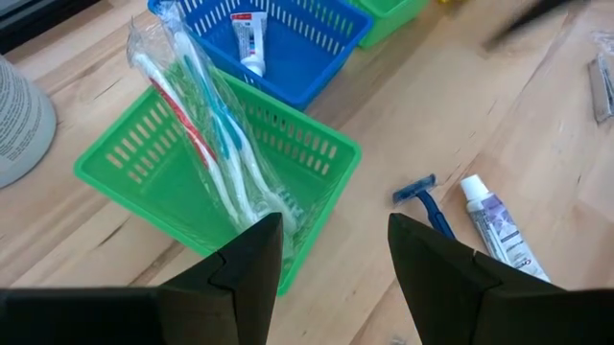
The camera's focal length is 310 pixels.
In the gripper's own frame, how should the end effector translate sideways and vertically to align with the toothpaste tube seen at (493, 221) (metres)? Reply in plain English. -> Aligning the claw with the toothpaste tube seen at (493, 221) in the gripper frame takes 0.135 m to the right and 0.062 m down.
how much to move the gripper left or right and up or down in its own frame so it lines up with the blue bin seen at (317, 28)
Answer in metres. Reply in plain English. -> The alignment correction needed for the blue bin seen at (317, 28) in the tool frame is 0.004 m to the left and 0.087 m up.
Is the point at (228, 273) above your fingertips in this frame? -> No.
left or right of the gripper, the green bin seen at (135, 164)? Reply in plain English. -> The green bin seen at (135, 164) lies to the gripper's left.
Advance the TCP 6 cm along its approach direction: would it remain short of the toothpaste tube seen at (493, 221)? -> yes
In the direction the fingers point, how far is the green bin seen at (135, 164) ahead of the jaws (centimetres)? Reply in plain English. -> Along the gripper's pointing direction, the green bin seen at (135, 164) lies ahead of the fingertips by 11.9 cm.
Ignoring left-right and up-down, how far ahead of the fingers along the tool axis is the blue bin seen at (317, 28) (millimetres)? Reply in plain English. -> The remaining forward travel before the fingers are even with the blue bin seen at (317, 28) is 229 mm.
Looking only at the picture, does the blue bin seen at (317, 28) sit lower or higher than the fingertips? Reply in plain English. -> In the picture, the blue bin seen at (317, 28) appears higher than the fingertips.
